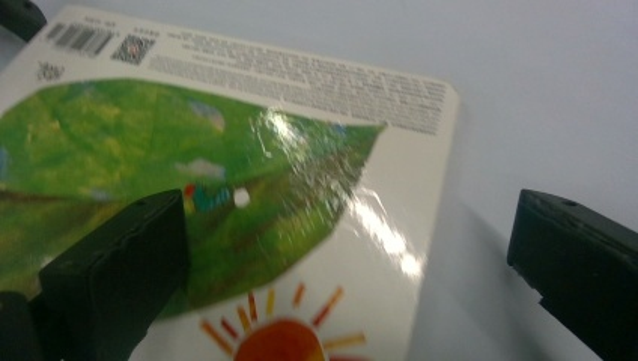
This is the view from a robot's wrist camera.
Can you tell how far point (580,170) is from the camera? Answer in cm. Approx. 10.8 cm.
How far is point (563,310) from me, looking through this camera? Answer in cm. Approx. 6.8 cm.
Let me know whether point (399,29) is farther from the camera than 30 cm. No.
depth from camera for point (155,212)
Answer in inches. Approx. 2.8 in.
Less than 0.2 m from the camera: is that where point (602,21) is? Yes.
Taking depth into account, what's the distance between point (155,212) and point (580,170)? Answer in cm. Approx. 12.8 cm.
